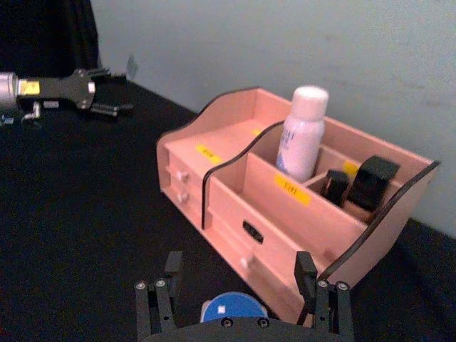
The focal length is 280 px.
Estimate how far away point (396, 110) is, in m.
0.388
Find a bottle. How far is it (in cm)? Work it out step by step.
Position in the image: (304, 124)
Endpoints: (283, 128), (321, 137)
Span in pixels = sqrt((321 - 283)^2 + (137 - 128)^2) = 39 px
Physical span: about 4.1 cm
Distance = focal length * physical span / span in pixels = 280 * 4.1 / 39 = 29.4 cm
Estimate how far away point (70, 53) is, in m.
0.922
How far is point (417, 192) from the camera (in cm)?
28.5
